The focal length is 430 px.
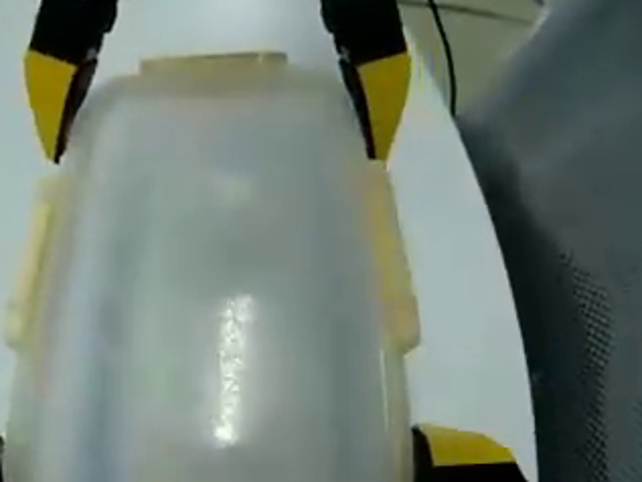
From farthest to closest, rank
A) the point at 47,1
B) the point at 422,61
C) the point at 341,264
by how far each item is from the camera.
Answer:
the point at 422,61 > the point at 341,264 > the point at 47,1

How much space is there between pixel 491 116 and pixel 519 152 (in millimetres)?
32

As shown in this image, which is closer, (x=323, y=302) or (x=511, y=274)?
(x=323, y=302)

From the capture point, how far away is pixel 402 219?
222 millimetres

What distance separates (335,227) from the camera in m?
0.176

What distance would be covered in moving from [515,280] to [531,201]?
4.6 cm

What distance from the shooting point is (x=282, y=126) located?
194 millimetres

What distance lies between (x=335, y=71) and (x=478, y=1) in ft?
7.761

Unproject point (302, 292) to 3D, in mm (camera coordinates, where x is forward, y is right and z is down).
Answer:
(161, -7, 19)

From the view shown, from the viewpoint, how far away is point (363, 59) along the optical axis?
148mm

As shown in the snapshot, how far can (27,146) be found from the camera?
21.6cm

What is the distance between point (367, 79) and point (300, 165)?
0.052m

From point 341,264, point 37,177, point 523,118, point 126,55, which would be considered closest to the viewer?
point 341,264

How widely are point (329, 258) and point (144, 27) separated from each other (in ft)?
0.823

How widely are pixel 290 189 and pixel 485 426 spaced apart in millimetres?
140

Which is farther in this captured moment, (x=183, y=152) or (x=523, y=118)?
(x=523, y=118)

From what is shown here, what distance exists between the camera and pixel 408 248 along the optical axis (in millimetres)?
216

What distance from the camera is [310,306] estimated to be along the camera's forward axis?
0.158 meters

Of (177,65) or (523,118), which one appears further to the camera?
(523,118)

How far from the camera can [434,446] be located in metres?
0.103

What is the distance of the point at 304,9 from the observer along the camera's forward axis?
0.319 meters

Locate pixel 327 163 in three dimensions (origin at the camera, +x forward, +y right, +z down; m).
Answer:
(0.189, 0.003, -0.034)

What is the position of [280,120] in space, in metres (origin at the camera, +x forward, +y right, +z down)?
(0.194, -0.017, -0.056)
